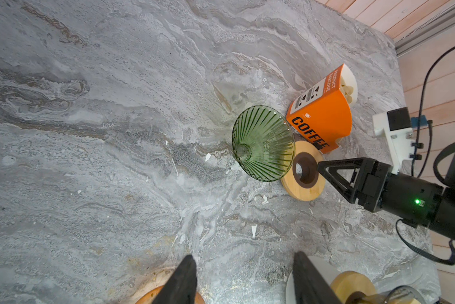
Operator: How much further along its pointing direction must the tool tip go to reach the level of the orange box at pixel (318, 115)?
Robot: 10.5 inches
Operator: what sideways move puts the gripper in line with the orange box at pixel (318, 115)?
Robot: right 5.1 inches
